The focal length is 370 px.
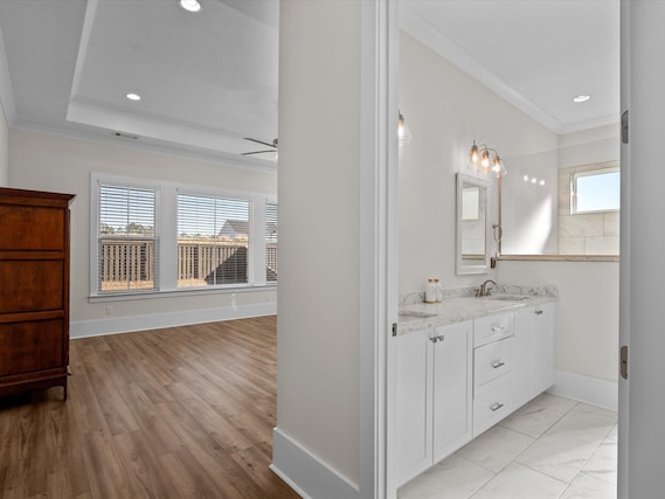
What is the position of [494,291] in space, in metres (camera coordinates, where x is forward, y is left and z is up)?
(3.60, -1.57, -0.41)

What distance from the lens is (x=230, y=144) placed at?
602 cm

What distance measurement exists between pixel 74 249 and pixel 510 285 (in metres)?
5.49

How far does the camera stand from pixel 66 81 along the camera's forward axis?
3533 mm

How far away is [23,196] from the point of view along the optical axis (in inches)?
113

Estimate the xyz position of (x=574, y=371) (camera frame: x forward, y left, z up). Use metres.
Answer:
(3.16, -2.05, -1.03)

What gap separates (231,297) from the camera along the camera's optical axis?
669 centimetres

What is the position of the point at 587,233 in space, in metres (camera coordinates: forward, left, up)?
(4.07, -2.78, 0.18)

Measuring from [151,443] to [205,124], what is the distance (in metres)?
4.38

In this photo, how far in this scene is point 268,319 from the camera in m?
6.68

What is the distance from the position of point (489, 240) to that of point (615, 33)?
188 centimetres

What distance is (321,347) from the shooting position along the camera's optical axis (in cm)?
174

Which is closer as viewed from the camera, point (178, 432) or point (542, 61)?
point (178, 432)

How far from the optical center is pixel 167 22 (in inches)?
116

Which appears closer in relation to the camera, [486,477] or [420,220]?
[486,477]

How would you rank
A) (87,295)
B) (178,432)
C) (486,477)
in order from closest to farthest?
(486,477) < (178,432) < (87,295)

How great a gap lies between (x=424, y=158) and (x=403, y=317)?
1348 mm

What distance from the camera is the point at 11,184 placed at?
4.65 m

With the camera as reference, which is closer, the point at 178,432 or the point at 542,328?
the point at 178,432

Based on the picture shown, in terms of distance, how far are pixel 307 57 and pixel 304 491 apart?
2.11 meters

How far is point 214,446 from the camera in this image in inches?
89.9

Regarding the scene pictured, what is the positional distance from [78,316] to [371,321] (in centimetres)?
524

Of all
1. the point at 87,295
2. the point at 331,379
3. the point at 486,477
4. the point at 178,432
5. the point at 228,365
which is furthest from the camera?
the point at 87,295
